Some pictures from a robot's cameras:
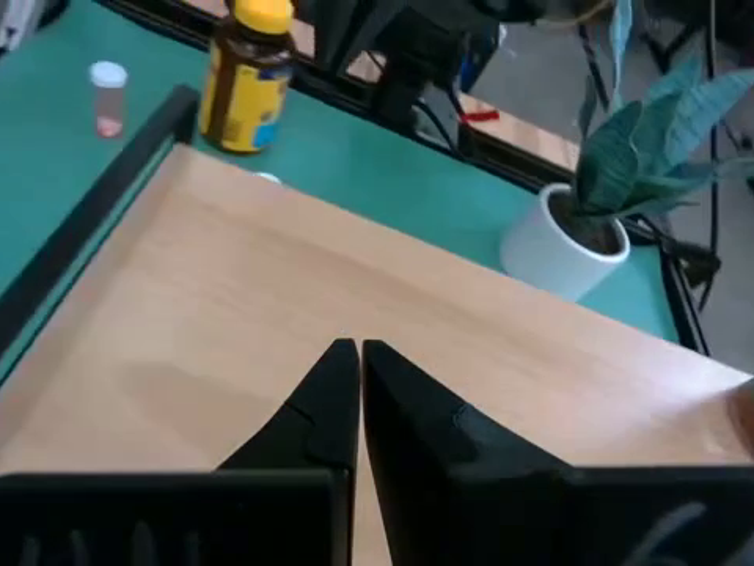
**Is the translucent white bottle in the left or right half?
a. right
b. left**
b

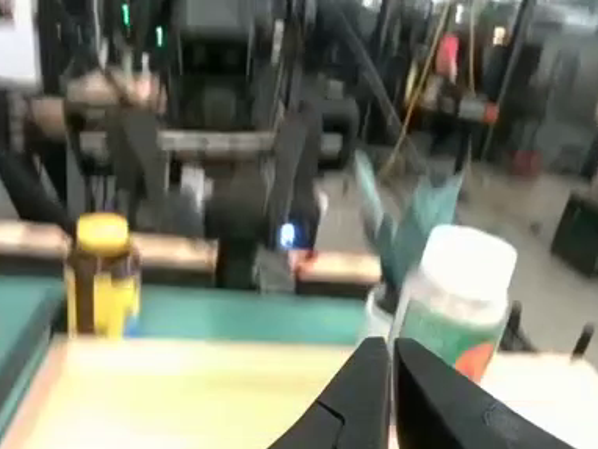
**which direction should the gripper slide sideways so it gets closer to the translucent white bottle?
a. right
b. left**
a

